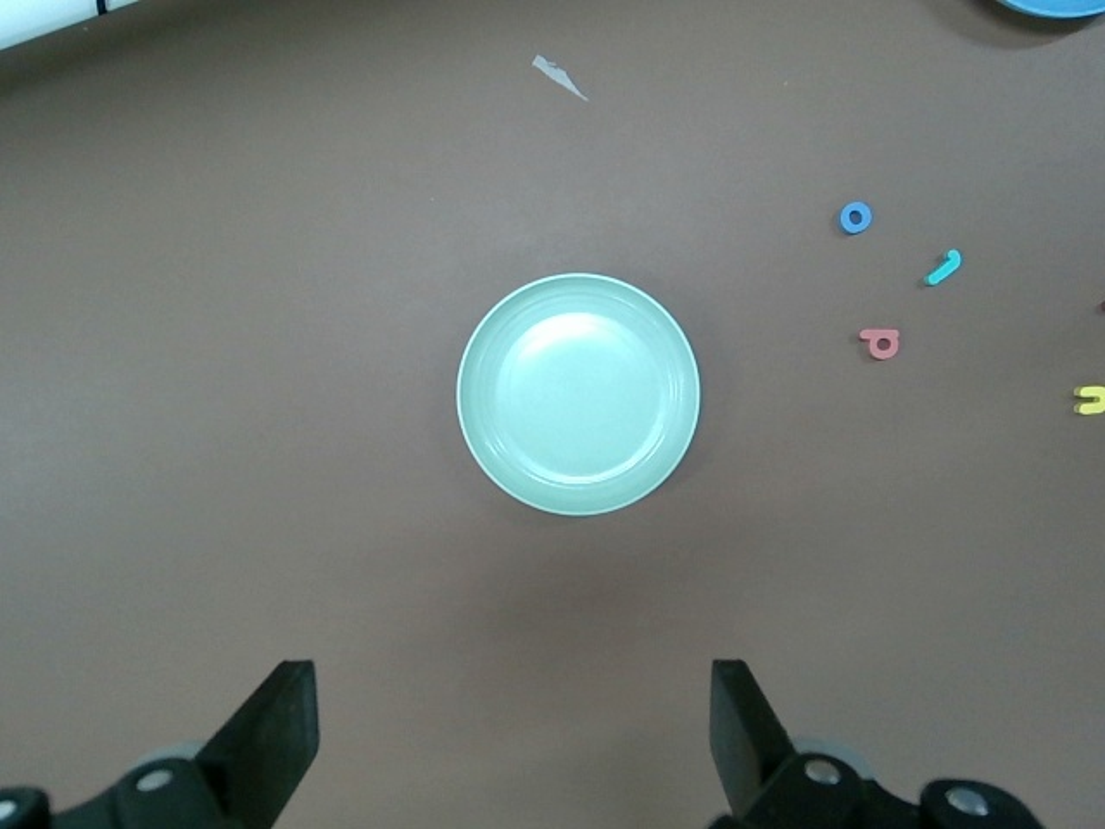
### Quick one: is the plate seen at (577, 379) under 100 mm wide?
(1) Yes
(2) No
2

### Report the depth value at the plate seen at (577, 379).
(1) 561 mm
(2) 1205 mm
1

